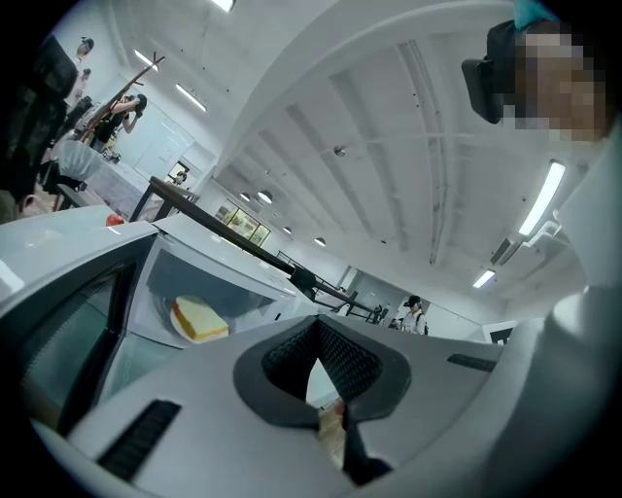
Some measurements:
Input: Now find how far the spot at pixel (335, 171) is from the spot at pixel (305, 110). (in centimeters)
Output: About 153.4 centimeters.
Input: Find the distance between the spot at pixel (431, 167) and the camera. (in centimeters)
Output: 181.3 centimeters from the camera.
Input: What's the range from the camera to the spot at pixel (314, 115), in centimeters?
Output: Looks like 226.2 centimeters.
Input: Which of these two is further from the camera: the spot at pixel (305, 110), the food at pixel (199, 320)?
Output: The spot at pixel (305, 110) is more distant.
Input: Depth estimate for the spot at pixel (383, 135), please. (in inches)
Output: That's 77.5 inches.
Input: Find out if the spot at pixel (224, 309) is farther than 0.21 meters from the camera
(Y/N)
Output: Y
